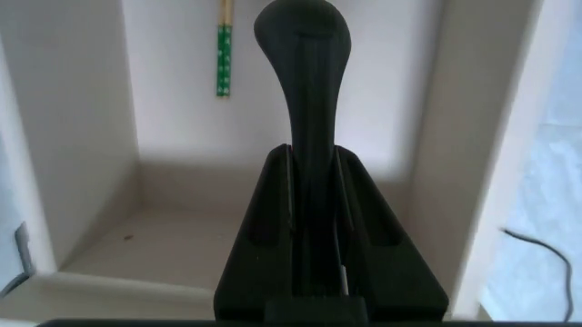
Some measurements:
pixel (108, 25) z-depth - 29.3 centimeters
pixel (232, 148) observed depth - 35.1 centimeters
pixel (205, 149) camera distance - 35.5 centimeters
